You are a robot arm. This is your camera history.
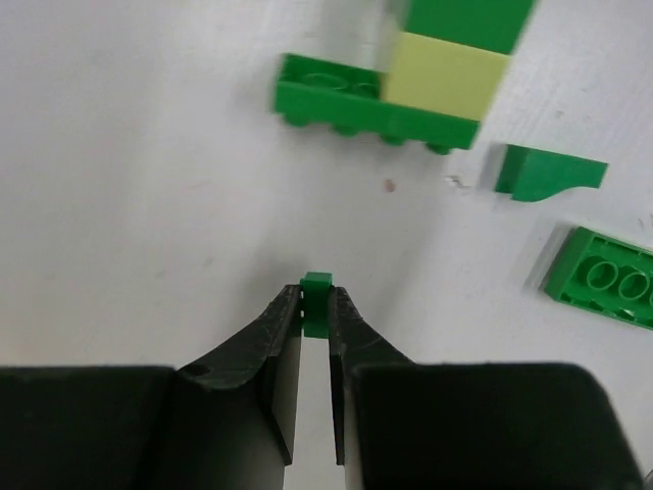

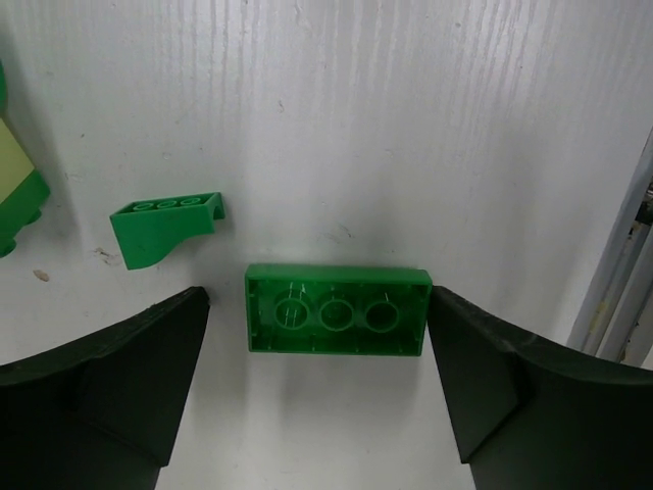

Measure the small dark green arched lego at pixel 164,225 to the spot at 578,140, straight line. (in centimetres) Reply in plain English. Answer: The 3D distance between the small dark green arched lego at pixel 164,225 and the spot at 578,140 comes to 13.6 centimeters.
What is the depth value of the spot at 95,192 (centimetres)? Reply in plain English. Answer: The spot at 95,192 appears at a camera distance of 13.5 centimeters.
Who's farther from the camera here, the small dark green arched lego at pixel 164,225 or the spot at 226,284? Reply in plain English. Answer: Comparing how far the small dark green arched lego at pixel 164,225 and the spot at 226,284 are from the camera, the farther is the spot at 226,284.
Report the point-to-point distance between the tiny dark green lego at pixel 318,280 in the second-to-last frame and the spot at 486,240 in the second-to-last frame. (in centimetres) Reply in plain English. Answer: The spot at 486,240 in the second-to-last frame lies at a distance from the tiny dark green lego at pixel 318,280 in the second-to-last frame of about 7.5 centimeters.
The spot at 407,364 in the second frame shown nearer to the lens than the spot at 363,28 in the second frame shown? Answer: No.
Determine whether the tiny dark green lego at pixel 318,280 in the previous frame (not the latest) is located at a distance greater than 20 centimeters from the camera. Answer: No.
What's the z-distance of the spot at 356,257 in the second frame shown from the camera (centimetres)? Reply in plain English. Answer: The distance from the camera to the spot at 356,257 in the second frame shown is 14.5 centimeters.
